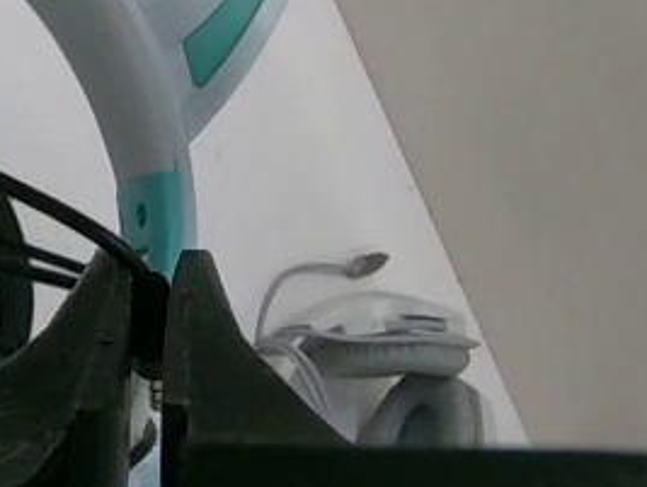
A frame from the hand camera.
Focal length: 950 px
Depth estimate for the surface at (413, 274), please. 82.8 cm
Is it the surface at (270, 308) or the surface at (611, 289) that's farther from the camera? the surface at (611, 289)
Nearer to camera: the surface at (602, 13), or the surface at (180, 141)? the surface at (180, 141)
From the camera, how far is the surface at (136, 182)? 17.3 cm
Depth reading at the surface at (597, 117)? 77.0 cm
